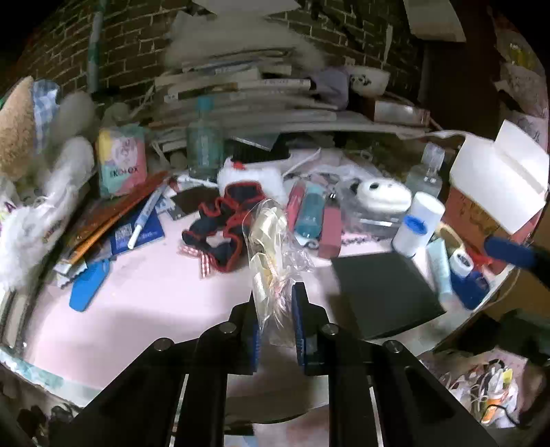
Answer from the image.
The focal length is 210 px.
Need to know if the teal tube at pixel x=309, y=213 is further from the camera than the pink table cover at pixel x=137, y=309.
Yes.

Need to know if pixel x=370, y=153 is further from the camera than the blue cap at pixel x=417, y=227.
Yes.

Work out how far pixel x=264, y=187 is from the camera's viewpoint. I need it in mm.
181

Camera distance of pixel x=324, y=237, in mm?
173

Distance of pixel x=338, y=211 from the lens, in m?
0.203

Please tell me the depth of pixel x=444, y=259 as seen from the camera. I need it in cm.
16.3

